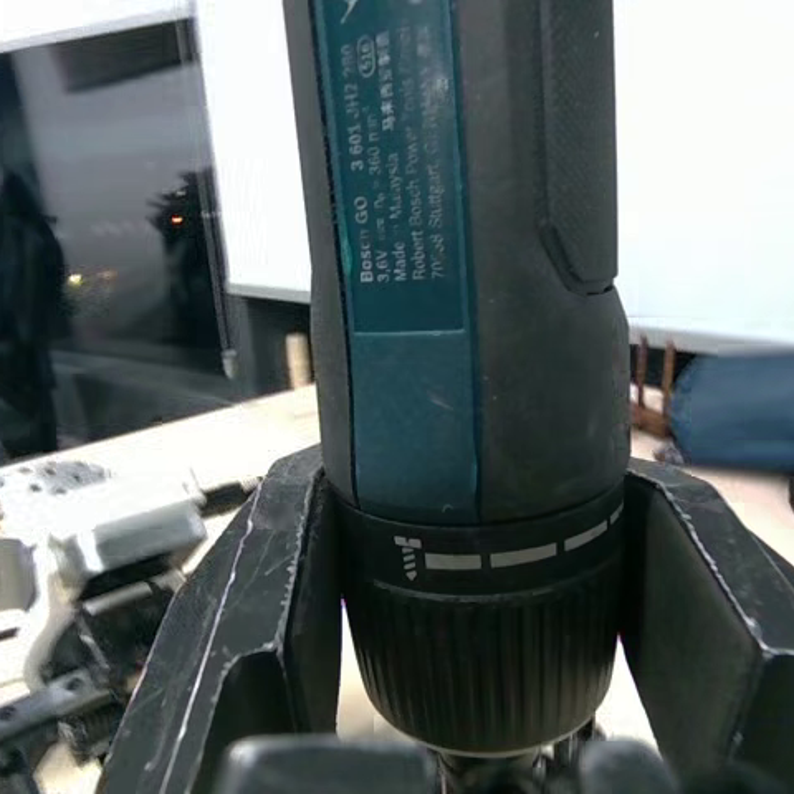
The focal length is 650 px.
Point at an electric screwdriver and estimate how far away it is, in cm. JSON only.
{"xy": [457, 116], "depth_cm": 6.1}
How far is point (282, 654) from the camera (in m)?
0.057
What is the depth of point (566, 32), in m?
0.063
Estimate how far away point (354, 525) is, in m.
0.074
